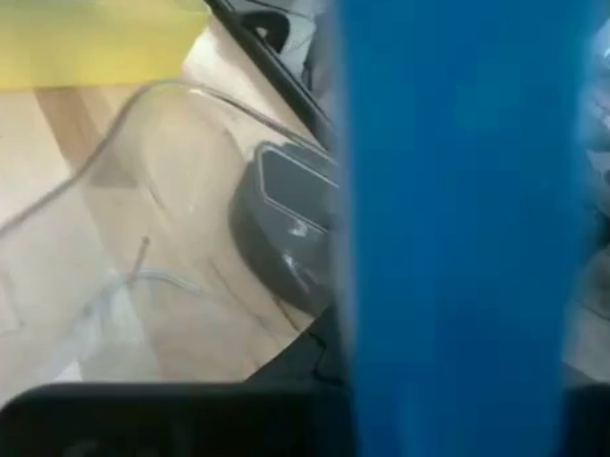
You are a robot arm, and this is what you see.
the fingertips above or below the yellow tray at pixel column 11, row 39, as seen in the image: Below.
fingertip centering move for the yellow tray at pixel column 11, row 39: Left: 213mm, up: 68mm.
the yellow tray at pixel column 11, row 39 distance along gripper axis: 179mm.
